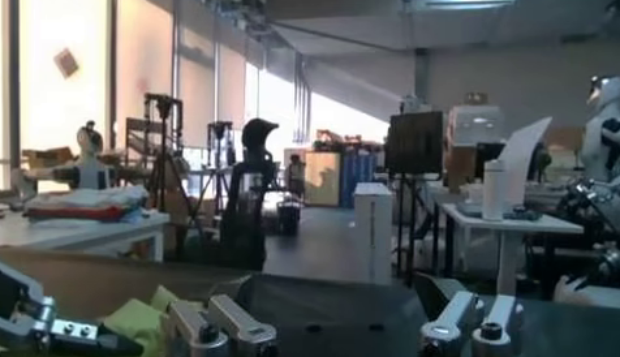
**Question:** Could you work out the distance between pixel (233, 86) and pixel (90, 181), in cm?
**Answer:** 460.9 cm

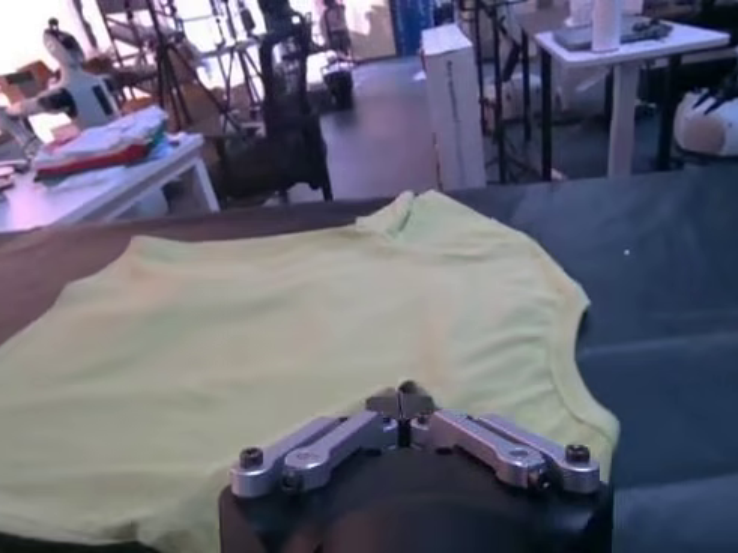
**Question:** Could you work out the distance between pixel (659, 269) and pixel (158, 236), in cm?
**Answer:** 63.5 cm

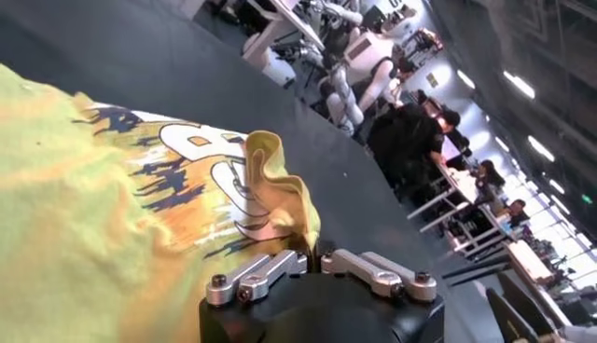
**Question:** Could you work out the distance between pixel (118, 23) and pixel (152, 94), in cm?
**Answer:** 10.0 cm

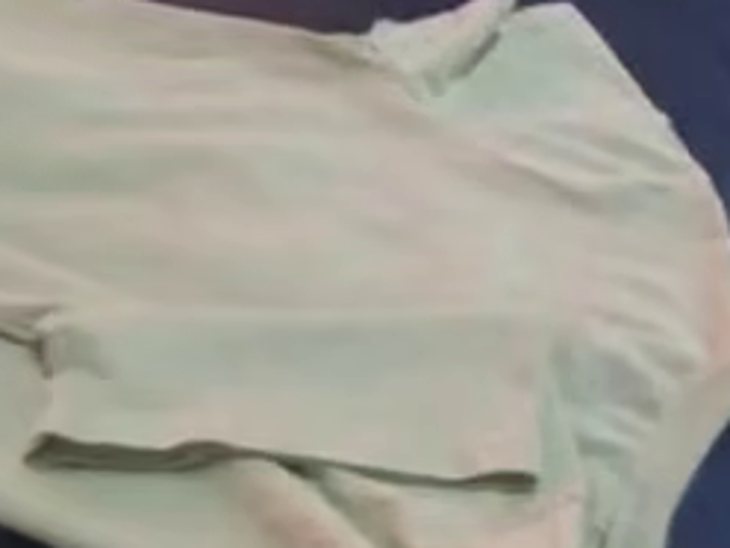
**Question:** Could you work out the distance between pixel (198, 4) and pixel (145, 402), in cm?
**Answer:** 32.1 cm

